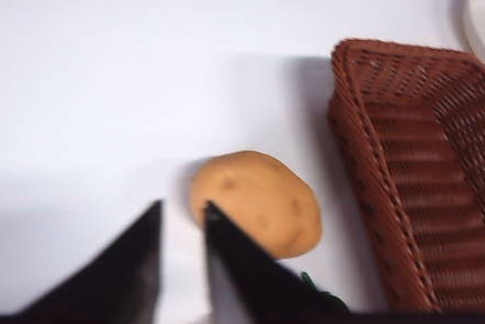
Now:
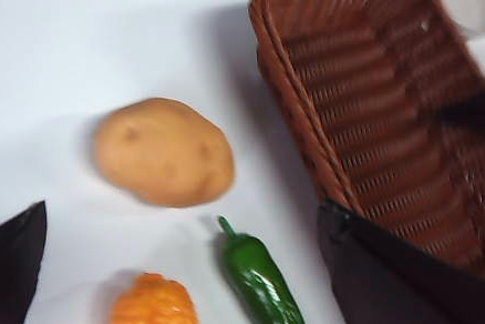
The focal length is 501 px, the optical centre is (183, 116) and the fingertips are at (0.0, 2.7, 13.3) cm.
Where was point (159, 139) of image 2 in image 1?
[255, 191]
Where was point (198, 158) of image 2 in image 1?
[290, 212]
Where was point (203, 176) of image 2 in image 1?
[293, 230]
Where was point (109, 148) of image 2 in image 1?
[206, 194]
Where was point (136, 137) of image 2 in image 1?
[234, 186]
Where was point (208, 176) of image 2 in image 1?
[298, 230]
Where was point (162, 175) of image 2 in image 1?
[256, 225]
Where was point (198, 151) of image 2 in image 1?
[290, 206]
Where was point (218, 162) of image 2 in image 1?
[308, 218]
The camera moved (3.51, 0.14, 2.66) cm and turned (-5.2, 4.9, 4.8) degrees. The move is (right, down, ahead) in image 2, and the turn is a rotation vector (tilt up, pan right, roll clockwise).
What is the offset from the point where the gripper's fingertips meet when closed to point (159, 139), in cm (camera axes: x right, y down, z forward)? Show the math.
Match in image 1: (255, 191)
Lens distortion: small
Without the rotation = (255, 191) rotated by (5.2, -4.9, -4.8) degrees = (215, 140)
Shift in x = 215 - 159 = 56 px
Pixels from centre = 215 - 183 = 32 px
Depth = (focal length * move right - pixels from centre * move ahead) / shift = (501 * 3.51 - 32 * 2.66) / 56 = (1758.51 - 85.12) / 56 = 1673.39 / 56 = 29.9 cm
Right of the camera = (x - centre x) * depth / focal length = (159 - 183) * 29.9 / 501 = -1.4 cm
Down from the camera = (y - centre y) * depth / focal length = (139 - 116) * 29.9 / 501 = 1.4 cm
From the fingertips = (right, down, depth) - fingertips = (-1.4, 1.4, 29.9) - (0.0, 2.7, 13.3) = (-1.4, -1.3, 16.6) cm
If I closed now, would that point be between the fingertips? no
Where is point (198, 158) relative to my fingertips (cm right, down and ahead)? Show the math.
Match in image 1: (290, 212)
Lens distortion: small
Without the rotation = (290, 212) rotated by (5.2, -4.9, -4.8) degrees = (250, 157)
Shift in x = 250 - 198 = 52 px
Pixels from centre = 250 - 183 = 67 px
Depth = (focal length * move right - pixels from centre * move ahead) / shift = (501 * 3.51 - 67 * 2.66) / 52 = (1758.51 - 178.22) / 52 = 1580.29 / 52 = 30.4 cm
Right of the camera = (x - centre x) * depth / focal length = (198 - 183) * 30.4 / 501 = 0.9 cm
Down from the camera = (y - centre y) * depth / focal length = (158 - 116) * 30.4 / 501 = 2.5 cm
From the fingertips = (right, down, depth) - fingertips = (0.9, 2.5, 30.4) - (0.0, 2.7, 13.3) = (0.9, -0.2, 17.1) cm
If I closed now, would that point be between the fingertips? no
